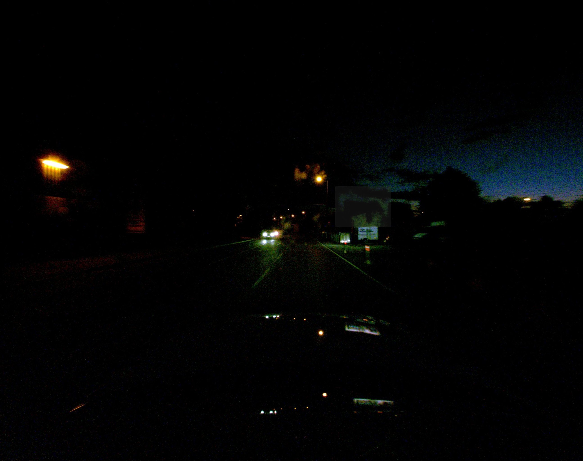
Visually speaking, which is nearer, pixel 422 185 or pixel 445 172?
pixel 445 172

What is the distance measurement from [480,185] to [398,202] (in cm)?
1676

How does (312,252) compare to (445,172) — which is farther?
(445,172)

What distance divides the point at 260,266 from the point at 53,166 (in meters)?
9.70

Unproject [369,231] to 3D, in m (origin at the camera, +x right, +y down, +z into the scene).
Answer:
(8.44, 0.22, 24.81)

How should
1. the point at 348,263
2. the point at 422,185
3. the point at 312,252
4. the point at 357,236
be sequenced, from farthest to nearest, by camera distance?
1. the point at 422,185
2. the point at 357,236
3. the point at 312,252
4. the point at 348,263

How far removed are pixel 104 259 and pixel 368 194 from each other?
21218 millimetres

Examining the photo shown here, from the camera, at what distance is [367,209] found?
2261 centimetres

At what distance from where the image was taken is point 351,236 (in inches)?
981

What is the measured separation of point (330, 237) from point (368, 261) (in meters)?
23.3

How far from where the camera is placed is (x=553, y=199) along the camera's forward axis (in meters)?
32.4

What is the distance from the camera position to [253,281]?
6547 millimetres

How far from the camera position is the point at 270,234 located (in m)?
40.9

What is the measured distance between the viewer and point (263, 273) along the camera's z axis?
7754mm

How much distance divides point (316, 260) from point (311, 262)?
1.05m

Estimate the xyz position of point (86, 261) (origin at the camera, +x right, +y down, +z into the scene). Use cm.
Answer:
(-898, 138, 938)

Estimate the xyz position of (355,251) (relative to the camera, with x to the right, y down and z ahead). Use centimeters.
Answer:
(452, 167, 1639)

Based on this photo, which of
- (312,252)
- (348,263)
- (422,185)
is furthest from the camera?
(422,185)

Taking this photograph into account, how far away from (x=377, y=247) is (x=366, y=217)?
367 centimetres

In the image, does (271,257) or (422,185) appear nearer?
(271,257)

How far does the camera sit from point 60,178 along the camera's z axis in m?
27.2

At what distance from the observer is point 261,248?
19076 millimetres

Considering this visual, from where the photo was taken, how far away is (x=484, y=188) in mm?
24059
